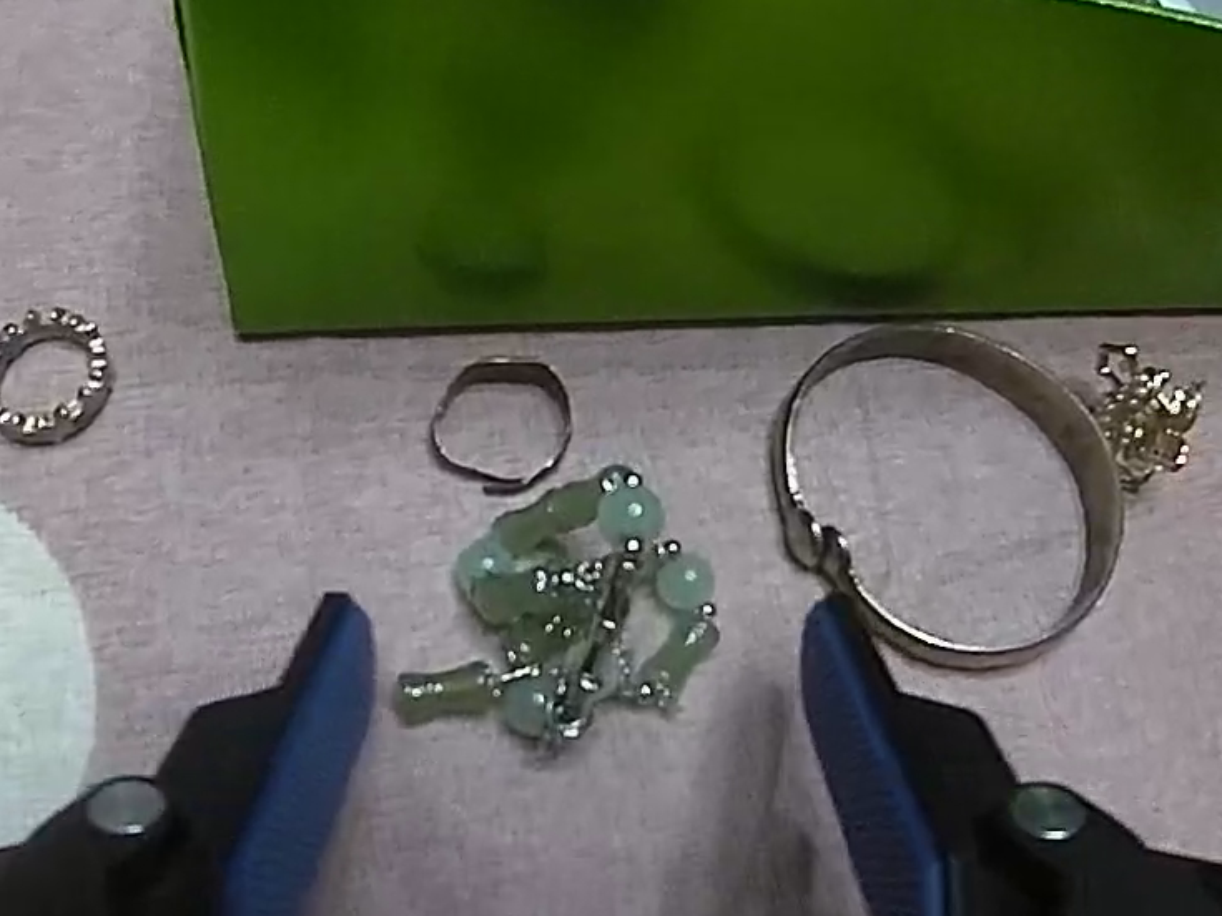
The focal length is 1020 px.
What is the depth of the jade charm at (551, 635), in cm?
13.3
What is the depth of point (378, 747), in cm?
12.2
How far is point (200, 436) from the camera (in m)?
0.143
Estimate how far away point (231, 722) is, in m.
0.090
